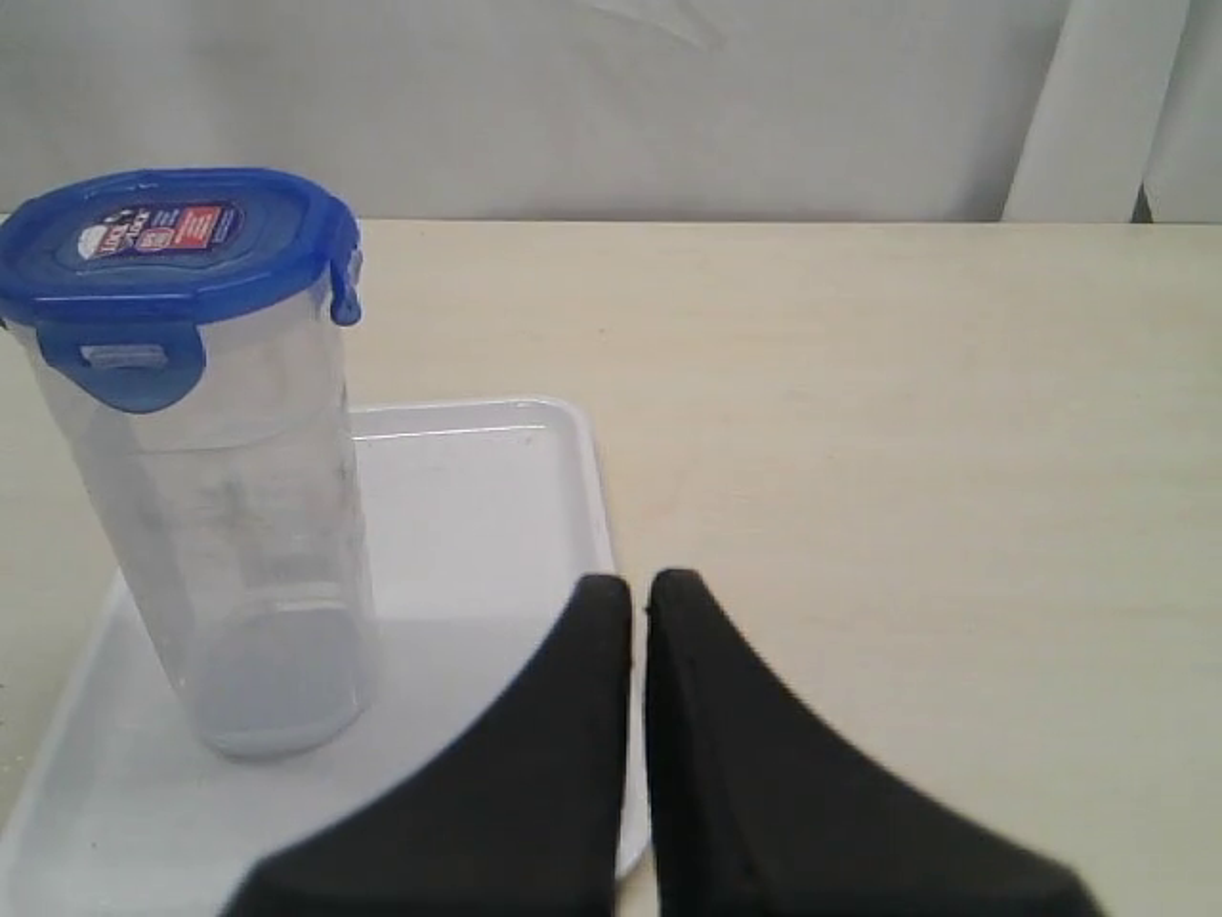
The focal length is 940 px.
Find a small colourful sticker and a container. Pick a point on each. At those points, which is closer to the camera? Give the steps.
Small colourful sticker: pixel (146, 230), depth ≈ 25.0 cm
Container: pixel (176, 304), depth ≈ 22.1 cm
Compare the depths: 22.1 < 25.0
Closer: container
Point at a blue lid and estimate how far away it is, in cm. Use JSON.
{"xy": [117, 262], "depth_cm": 23.4}
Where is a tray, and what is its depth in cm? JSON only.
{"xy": [134, 822], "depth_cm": 29.4}
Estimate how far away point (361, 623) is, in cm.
32.4
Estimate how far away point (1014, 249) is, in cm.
66.3
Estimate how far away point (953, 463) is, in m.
0.45
